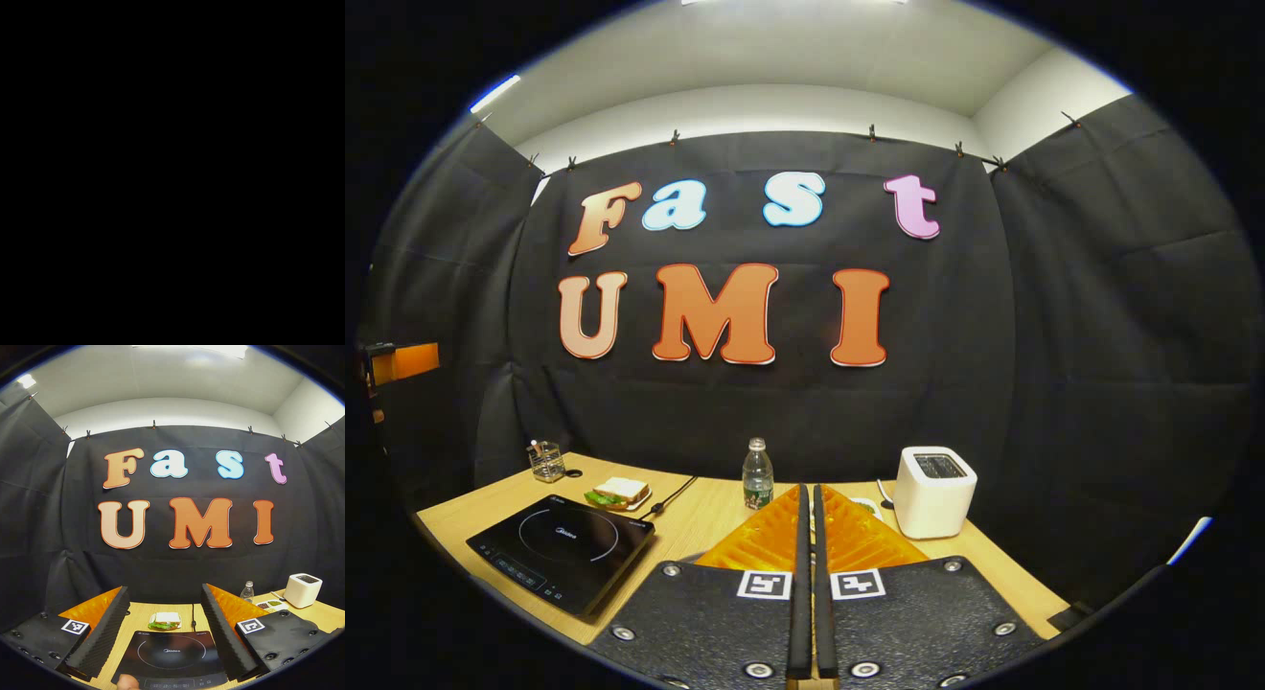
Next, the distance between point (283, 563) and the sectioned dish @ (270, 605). Somewhere around 35 cm.
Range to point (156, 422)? Maybe 103 cm.
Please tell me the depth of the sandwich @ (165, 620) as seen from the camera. 51 cm from the camera.
